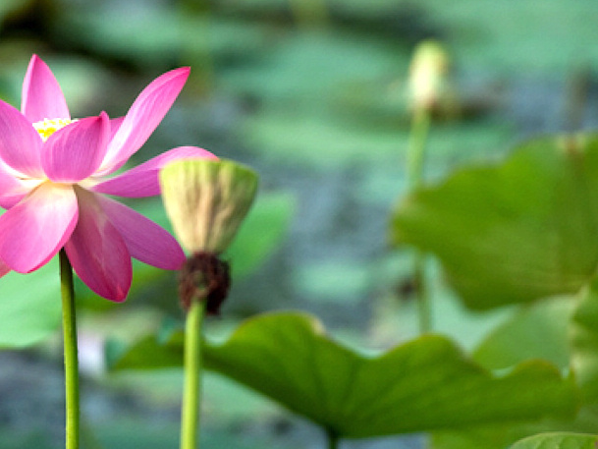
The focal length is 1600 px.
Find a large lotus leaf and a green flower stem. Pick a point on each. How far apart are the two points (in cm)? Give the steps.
Large lotus leaf: at (362, 379), depth ≈ 127.0 cm
Green flower stem: at (412, 185), depth ≈ 171.7 cm
Difference across the image ≈ 18.5 cm
Depth difference = 171.7 - 127.0 = 44.7 cm
Total distance = √(difference across the image² + depth difference²) = √(18.5² + 44.7²) = 48.4 cm
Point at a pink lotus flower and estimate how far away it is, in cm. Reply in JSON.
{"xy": [55, 183], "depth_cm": 102.0}
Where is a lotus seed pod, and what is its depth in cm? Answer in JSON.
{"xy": [206, 200], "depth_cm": 91.2}
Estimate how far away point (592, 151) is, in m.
1.543
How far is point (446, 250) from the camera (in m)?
1.627
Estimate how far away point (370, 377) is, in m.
1.267
